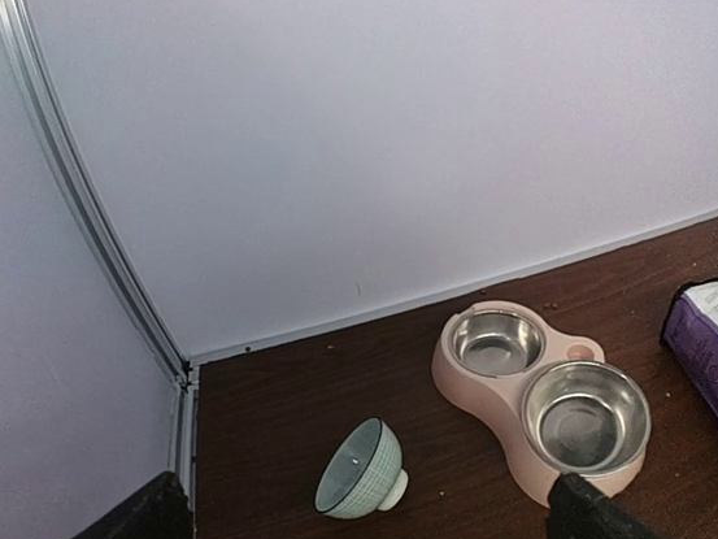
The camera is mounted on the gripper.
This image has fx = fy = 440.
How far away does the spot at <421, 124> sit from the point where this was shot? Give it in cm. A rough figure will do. Roughly 53 cm from the viewpoint.
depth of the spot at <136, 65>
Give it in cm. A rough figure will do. The camera is 42 cm from the spot at <136, 65>.
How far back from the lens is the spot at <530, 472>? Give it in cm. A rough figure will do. Somewhere near 38 cm.
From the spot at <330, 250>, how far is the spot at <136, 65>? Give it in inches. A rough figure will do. Best guess: 14 in.
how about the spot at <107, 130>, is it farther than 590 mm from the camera No
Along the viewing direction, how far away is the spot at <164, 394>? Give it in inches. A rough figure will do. Somewhere near 23 in.
